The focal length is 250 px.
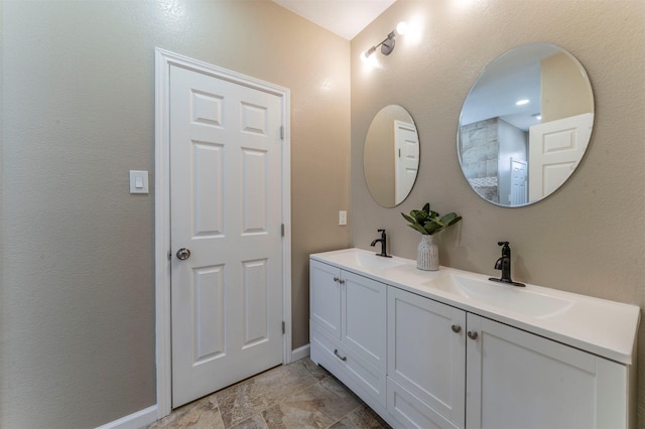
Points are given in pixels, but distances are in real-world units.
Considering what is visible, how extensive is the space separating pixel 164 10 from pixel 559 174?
226 centimetres

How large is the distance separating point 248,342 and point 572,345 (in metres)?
1.71

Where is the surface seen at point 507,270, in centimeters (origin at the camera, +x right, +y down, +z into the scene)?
(92, 28, 123)

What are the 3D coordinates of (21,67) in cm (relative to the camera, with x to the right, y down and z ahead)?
(-138, -67, 113)

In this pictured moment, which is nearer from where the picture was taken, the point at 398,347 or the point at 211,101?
the point at 398,347

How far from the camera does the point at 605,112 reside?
39.6 inches

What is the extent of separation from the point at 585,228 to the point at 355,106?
5.83ft

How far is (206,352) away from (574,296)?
1.99m

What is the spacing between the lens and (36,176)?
3.81ft

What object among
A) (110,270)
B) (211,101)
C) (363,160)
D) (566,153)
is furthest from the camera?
(363,160)

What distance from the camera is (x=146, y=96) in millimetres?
1396

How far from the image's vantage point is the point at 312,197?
2064 mm

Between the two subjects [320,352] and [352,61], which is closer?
[320,352]

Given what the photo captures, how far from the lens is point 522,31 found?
1.22 meters

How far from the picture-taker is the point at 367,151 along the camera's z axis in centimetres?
213

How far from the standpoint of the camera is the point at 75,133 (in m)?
1.23

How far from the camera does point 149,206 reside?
1.41m

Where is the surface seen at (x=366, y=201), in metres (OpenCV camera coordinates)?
(0.38, -0.11, 2.14)

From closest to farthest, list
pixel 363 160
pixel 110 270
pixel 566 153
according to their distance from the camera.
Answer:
pixel 566 153, pixel 110 270, pixel 363 160

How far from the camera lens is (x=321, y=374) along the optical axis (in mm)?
1808

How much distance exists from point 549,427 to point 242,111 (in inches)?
83.1

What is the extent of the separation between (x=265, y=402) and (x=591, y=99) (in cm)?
228

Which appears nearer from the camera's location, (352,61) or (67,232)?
(67,232)
